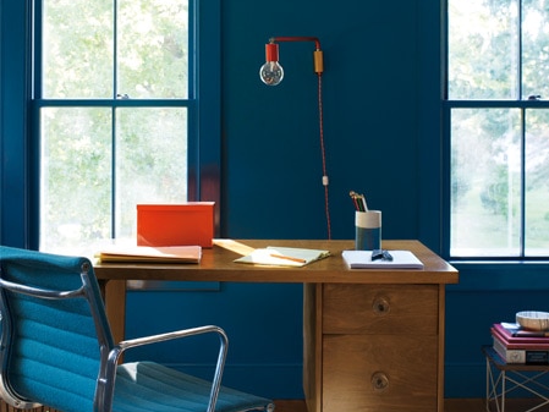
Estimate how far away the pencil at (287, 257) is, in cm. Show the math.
Opposite edges: (269, 253), (305, 262)
Real span parallel to the image plane ~ 11.9 cm
Span in pixels = sqrt((305 - 269)**2 + (262 - 253)**2) = 37 px
Focal length ~ 850 px
Depth = focal length * real span / span in pixels = 850 * 11.9 / 37 = 273.4 cm
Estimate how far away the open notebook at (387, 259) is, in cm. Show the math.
Opposite edges: (342, 259), (419, 259)
Real span parallel to the image plane ~ 24.2 cm
Span in pixels = 419 - 342 = 77 px
Depth = focal length * real span / span in pixels = 850 * 24.2 / 77 = 267.1 cm
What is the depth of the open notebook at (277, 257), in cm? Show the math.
Opposite edges: (245, 256), (326, 257)
Real span parallel to the image plane ~ 26.7 cm
Span in pixels = sqrt((326 - 245)**2 + (257 - 256)**2) = 81 px
Depth = focal length * real span / span in pixels = 850 * 26.7 / 81 = 280.2 cm
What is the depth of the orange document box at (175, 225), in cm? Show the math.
Opposite edges: (136, 225), (215, 225)
Real span parallel to the image plane ~ 27.9 cm
Span in pixels = 215 - 136 = 79 px
Depth = focal length * real span / span in pixels = 850 * 27.9 / 79 = 300.2 cm
